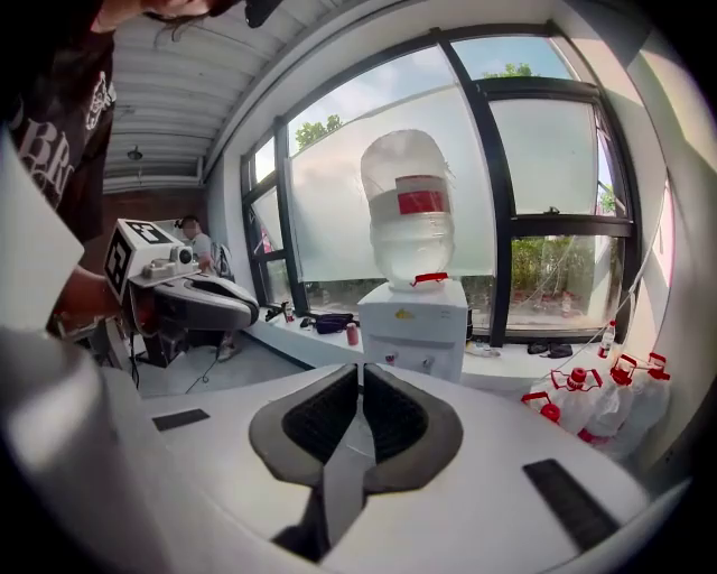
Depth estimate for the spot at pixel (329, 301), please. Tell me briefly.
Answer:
Close to 1.58 metres.
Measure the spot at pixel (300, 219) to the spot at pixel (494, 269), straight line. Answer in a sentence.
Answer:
That's roughly 1.60 metres.
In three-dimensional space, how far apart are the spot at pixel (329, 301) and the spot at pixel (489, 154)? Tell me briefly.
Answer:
Close to 1.59 metres.
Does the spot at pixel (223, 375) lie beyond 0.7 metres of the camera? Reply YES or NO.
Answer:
YES
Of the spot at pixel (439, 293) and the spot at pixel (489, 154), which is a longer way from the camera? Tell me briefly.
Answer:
the spot at pixel (489, 154)
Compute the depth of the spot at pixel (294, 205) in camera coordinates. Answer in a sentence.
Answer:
That's 1.55 metres.
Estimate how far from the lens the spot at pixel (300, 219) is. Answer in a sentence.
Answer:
It's roughly 1.53 metres from the lens.
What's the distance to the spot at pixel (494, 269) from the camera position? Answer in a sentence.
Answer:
The spot at pixel (494, 269) sits about 0.79 metres away.
